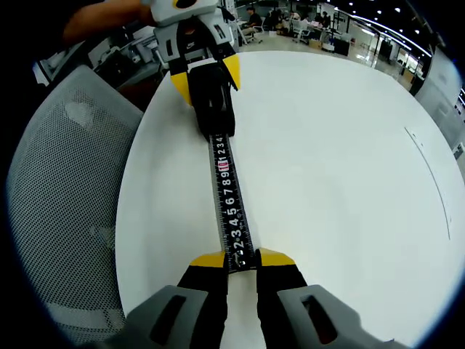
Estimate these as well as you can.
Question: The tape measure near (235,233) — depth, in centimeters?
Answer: I'd estimate 12.7 centimeters.

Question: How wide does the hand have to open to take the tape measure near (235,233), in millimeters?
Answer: My estimate is 26 millimeters.

